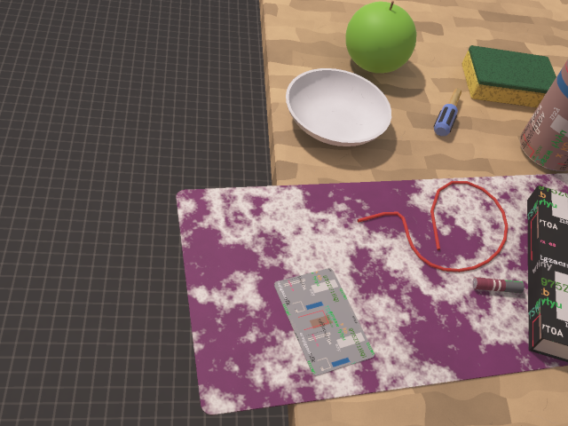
Input: Please report the distance between the lens and the spot at (x=329, y=272).
Output: about 21.1 in
Input: Does the spot at (x=541, y=130) lie farther from the camera than the battery seen at (x=498, y=285)? Return a boolean.
Output: true
Input: Depth difference? the spot at (x=116, y=32) vs. the screwdriver seen at (x=447, y=115).
Output: about 50.9 in
Input: Compute the depth of the spot at (x=63, y=76) in camera coordinates.
Output: about 70.9 in
Input: Please compare the spot at (x=204, y=407) and the spot at (x=47, y=338) and say which is nearer to the camera.
Output: the spot at (x=204, y=407)
Input: What's the distance from my viewpoint to the spot at (x=388, y=27)?
Output: about 26.2 in
Input: Q: distance between the battery seen at (x=498, y=285) and the screwdriver seen at (x=447, y=115)?
Output: about 8.1 in
